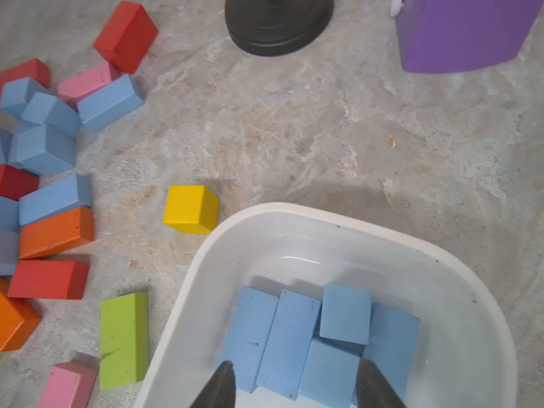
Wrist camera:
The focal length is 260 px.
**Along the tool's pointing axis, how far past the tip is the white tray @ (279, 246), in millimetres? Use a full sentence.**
Ignoring sideways offset, the white tray @ (279, 246) is ahead of the fingertips along the gripper's pointing direction by 110 mm.

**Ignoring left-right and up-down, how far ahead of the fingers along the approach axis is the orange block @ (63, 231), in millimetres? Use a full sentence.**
For the fingertips to be even with the orange block @ (63, 231), the arm must advance 143 mm.

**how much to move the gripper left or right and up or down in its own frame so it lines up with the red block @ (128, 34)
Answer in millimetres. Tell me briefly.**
Move 180 mm to the left and 130 mm up.

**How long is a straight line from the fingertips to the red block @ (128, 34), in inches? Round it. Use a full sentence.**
The straight-line distance between the gripper tips and the red block @ (128, 34) is 14 in.

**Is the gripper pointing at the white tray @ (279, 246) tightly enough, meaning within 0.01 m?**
No

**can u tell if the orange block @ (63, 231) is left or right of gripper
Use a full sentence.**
Relative to the end effector, the orange block @ (63, 231) falls on the left.

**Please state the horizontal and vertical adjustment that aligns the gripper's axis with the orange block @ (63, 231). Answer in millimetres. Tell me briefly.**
Go 210 mm to the left and 24 mm down.

